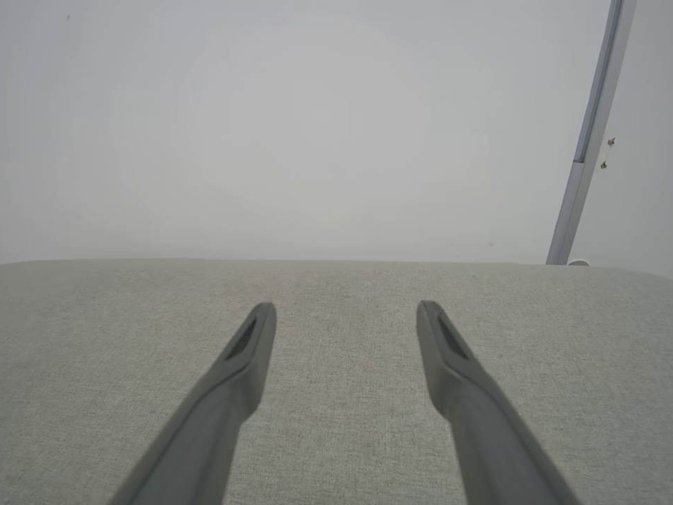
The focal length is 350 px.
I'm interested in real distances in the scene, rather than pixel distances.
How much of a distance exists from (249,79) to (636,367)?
58.1 centimetres

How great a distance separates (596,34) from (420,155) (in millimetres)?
280

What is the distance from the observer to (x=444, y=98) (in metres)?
0.518

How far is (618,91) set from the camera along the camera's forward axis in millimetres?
543

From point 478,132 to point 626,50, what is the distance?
25.9 centimetres

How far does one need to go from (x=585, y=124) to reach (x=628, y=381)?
1.531 ft

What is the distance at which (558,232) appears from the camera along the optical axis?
612 mm

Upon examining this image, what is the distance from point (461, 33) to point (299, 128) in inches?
10.56

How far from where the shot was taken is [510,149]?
0.542 m

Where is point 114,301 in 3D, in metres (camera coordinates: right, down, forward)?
(-0.261, 0.058, 0.408)

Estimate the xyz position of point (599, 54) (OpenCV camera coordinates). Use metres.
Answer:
(0.366, -0.277, 0.472)

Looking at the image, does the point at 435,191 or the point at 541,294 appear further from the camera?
the point at 435,191

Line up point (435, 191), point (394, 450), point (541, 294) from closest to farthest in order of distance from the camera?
point (394, 450) < point (541, 294) < point (435, 191)

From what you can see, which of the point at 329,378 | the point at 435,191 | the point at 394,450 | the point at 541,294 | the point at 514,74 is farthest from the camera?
the point at 435,191

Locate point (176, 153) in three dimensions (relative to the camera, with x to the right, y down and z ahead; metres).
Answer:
(-0.273, -0.169, 0.591)

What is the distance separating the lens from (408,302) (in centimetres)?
37.2

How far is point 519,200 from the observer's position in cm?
57.9

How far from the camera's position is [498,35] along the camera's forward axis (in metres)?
0.475

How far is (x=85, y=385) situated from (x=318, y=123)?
44.9 centimetres

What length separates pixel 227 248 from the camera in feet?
2.192

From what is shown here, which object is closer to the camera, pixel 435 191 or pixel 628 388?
pixel 628 388

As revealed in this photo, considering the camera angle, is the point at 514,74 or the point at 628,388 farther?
the point at 514,74

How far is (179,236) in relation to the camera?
66.6 centimetres
